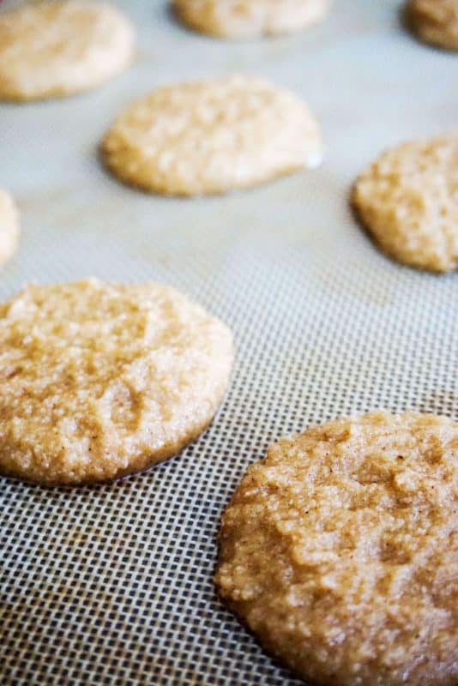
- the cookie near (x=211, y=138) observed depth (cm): 30.8
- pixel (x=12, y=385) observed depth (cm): 24.7
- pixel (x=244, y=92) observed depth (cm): 32.4
